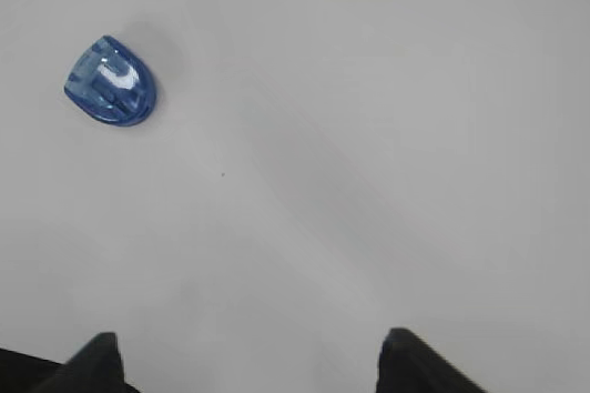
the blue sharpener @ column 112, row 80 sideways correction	2.4 in to the left
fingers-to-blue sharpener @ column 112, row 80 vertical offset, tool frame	1.2 in up
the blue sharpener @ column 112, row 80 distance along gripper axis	6.7 in
